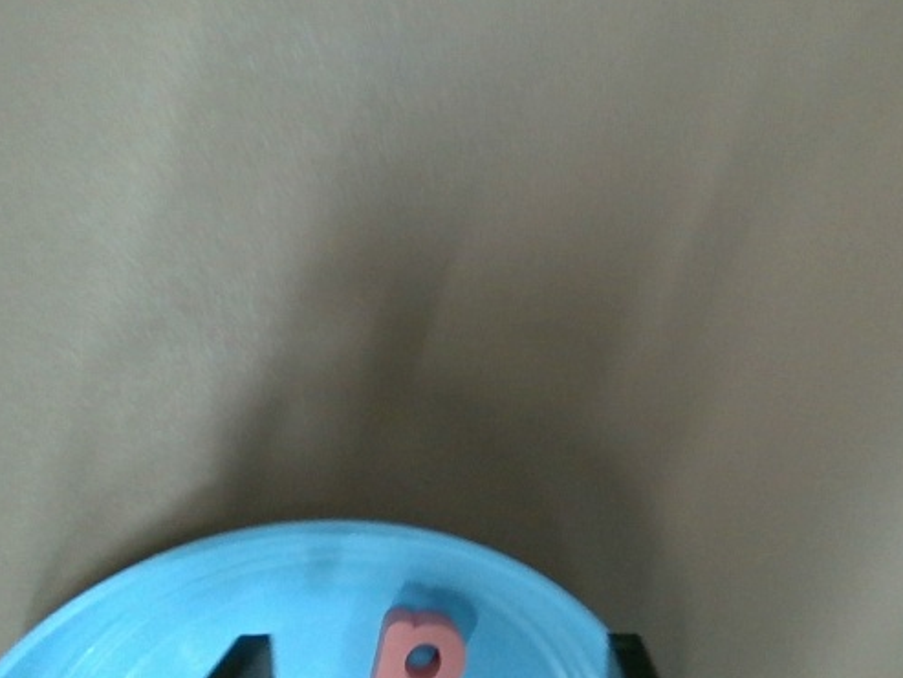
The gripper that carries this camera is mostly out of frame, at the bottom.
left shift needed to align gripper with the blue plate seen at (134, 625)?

Yes.

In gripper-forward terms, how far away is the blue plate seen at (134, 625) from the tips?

Along the tool axis, the blue plate seen at (134, 625) sits beyond the tool tip by 0.017 m.

